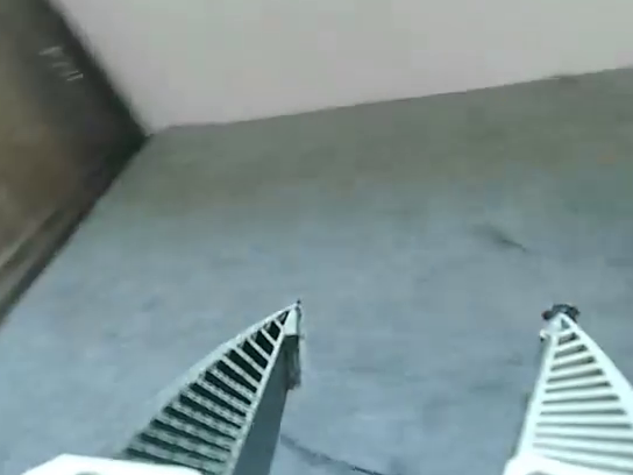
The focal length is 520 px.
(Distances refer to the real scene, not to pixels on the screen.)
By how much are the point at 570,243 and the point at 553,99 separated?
0.15 meters

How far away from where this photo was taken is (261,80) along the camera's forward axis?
0.55 m

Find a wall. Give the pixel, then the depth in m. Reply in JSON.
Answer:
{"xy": [351, 27], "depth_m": 0.475}

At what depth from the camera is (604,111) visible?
1.243ft

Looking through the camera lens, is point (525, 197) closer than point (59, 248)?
Yes

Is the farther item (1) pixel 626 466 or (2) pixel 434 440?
(2) pixel 434 440

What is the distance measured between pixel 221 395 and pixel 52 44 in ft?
1.88

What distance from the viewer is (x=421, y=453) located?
0.26 m

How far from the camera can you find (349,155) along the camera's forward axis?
1.480ft

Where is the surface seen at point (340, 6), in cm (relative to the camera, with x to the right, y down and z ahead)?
(2.1, -20.4, 46.4)

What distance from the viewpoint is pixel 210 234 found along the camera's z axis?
44.6 centimetres

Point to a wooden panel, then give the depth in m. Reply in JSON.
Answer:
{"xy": [2, 165], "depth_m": 0.523}

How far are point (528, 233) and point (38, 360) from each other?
0.38 m

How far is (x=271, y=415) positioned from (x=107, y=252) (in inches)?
16.49

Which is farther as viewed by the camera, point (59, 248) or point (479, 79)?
point (59, 248)

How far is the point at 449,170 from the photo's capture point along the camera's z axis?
15.47 inches

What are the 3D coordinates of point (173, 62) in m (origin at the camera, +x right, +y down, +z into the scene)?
(-0.152, -0.187, 0.563)

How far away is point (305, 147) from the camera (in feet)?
1.59

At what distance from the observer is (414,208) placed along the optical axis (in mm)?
379
